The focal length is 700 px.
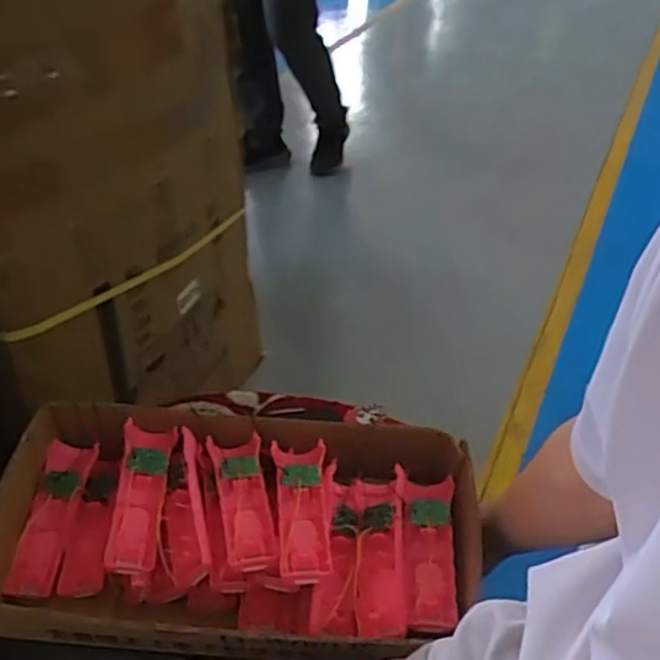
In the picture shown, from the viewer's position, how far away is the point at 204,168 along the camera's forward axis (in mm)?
1077

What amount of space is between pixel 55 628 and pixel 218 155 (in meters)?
0.76

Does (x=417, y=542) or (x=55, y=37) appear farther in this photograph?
(x=55, y=37)

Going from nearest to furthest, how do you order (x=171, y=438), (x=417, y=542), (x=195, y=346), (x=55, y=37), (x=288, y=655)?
(x=288, y=655) < (x=417, y=542) < (x=171, y=438) < (x=55, y=37) < (x=195, y=346)

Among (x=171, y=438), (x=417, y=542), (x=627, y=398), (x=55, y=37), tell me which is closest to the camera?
(x=627, y=398)

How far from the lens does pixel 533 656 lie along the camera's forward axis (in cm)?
35.7

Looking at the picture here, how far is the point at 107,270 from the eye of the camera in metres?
1.04

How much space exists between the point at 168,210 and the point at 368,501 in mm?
576

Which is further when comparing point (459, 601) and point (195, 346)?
point (195, 346)

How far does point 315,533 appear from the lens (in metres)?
0.62

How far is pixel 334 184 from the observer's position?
9.300 feet

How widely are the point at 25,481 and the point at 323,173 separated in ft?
7.81

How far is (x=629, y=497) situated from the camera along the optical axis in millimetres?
280

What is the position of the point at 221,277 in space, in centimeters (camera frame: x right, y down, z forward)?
(-18.8, -9.0, 120.3)

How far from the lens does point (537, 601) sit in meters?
0.38

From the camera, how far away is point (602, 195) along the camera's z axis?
1987 millimetres

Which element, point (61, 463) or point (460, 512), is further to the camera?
point (61, 463)

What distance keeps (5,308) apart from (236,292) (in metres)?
0.51

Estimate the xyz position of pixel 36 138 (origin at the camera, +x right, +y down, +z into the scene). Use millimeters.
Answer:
(-340, -222, 804)

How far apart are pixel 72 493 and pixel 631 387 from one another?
592 millimetres

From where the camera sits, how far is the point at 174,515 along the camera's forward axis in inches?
25.73

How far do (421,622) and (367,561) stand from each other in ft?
0.23

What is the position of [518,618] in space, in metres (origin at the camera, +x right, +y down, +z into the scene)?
(0.108, 0.166, 0.399)
